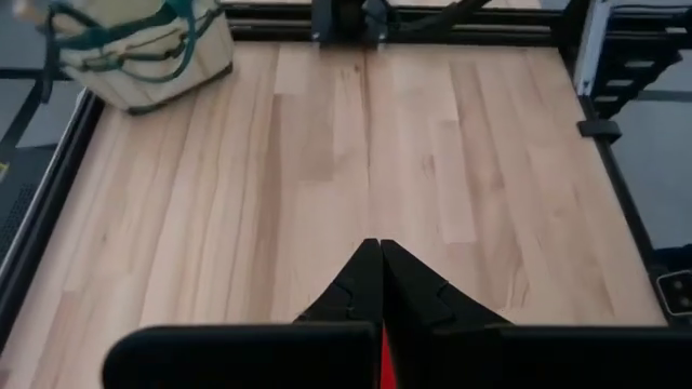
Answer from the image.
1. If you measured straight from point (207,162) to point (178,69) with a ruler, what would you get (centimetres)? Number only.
12.8
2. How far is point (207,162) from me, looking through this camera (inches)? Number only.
18.7
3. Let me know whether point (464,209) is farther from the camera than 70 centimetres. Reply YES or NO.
NO
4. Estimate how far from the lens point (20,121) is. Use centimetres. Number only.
152.7
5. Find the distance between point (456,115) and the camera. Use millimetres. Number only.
522
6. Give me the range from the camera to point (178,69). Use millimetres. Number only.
463
